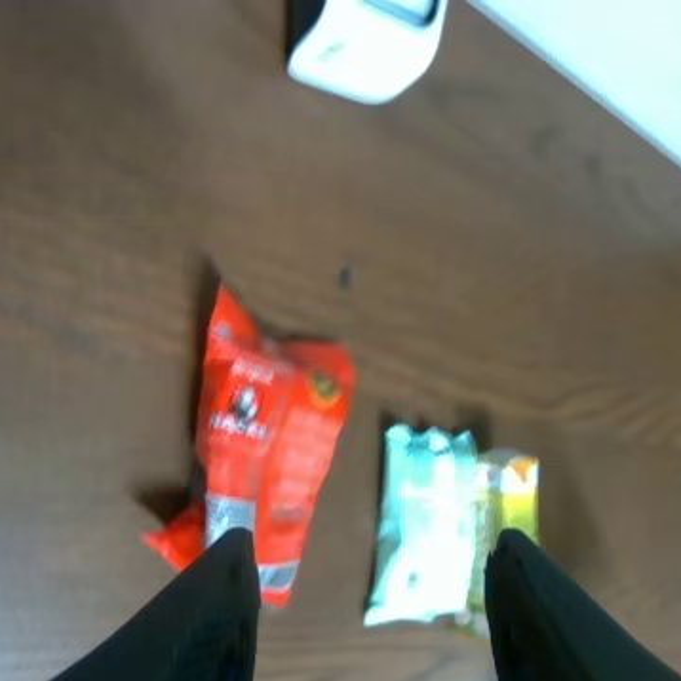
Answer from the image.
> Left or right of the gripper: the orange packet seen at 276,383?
left
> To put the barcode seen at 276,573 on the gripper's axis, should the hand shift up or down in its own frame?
down
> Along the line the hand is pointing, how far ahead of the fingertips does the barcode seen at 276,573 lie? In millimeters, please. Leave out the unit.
175
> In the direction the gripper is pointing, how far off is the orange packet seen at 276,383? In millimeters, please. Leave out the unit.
214
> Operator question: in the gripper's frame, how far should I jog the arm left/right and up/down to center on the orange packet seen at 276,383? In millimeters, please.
left by 48 and down by 91
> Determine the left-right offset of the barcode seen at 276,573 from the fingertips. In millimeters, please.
left by 49
